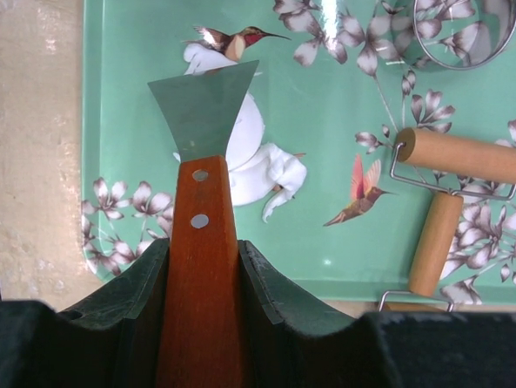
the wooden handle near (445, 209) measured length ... 9 centimeters
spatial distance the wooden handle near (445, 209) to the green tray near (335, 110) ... 13 centimeters
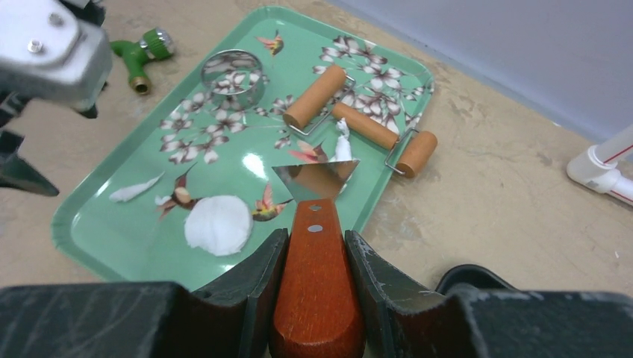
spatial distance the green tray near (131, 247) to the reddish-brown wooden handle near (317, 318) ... 34 centimeters
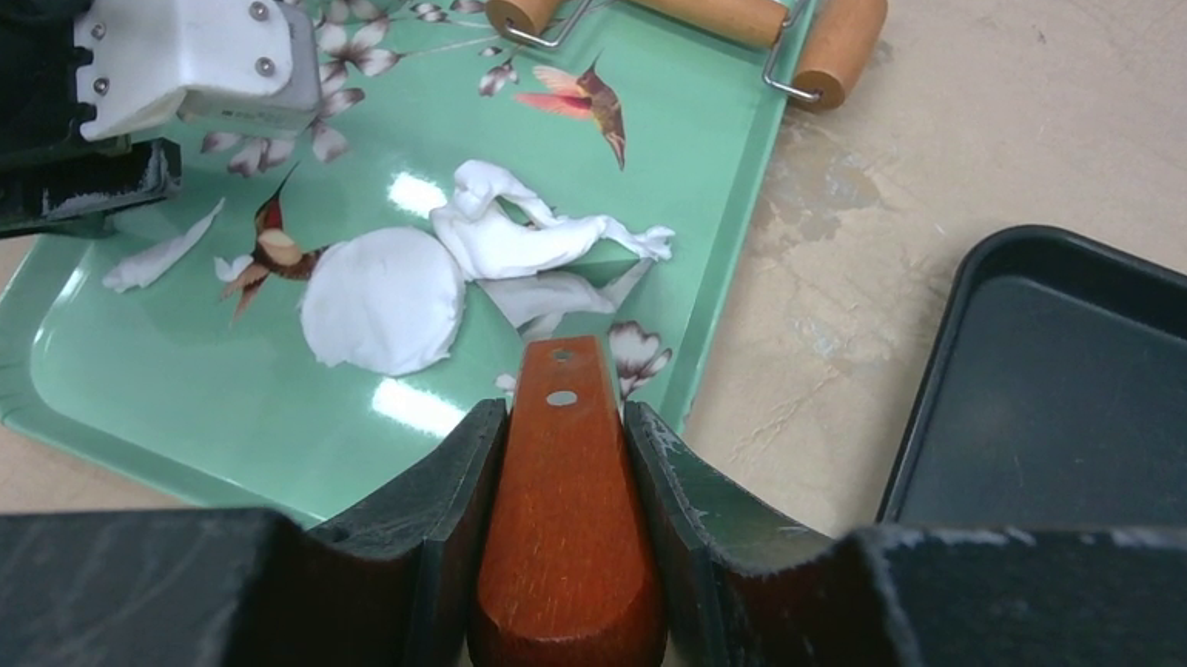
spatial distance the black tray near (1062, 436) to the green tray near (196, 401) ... 38 centimeters
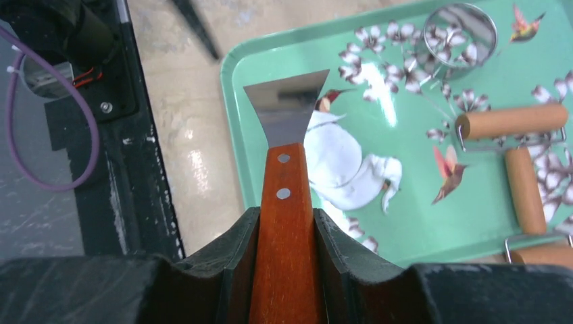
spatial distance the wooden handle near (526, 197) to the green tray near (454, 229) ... 8 centimeters
